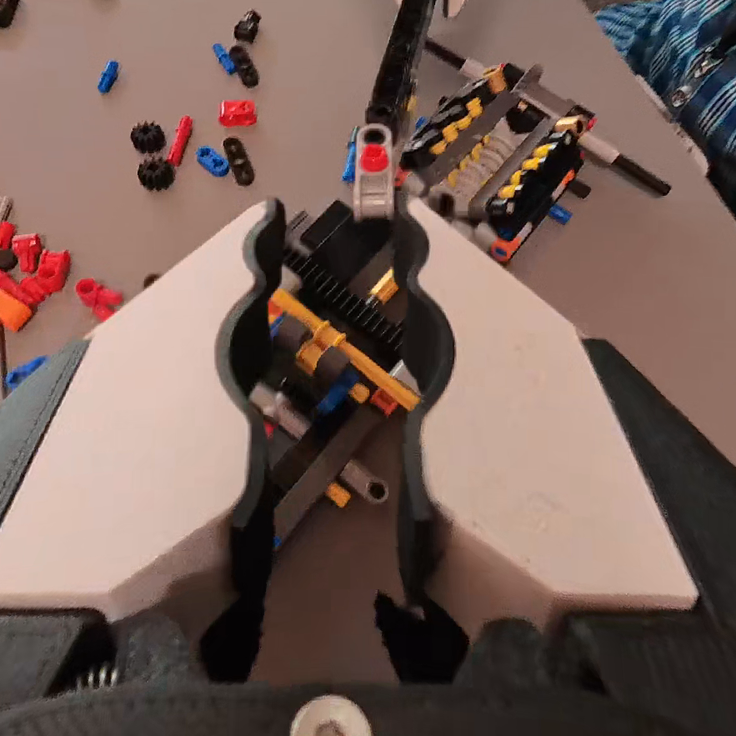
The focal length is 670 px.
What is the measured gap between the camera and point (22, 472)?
0.247 ft

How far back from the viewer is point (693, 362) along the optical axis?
9.55 inches

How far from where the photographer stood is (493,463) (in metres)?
0.079

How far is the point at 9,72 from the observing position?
273 mm

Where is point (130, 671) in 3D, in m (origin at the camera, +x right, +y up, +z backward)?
(-0.020, -0.025, -0.060)

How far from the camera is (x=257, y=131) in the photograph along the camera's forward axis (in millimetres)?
269

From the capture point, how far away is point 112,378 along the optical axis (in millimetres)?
87

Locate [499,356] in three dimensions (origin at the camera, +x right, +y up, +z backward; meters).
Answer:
(0.017, 0.002, -0.093)

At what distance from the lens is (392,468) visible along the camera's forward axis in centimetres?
22.1

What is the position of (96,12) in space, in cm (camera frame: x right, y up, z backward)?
(-12.9, 16.8, -29.0)

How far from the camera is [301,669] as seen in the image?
7.82 inches

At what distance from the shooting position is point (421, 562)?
7.7 cm
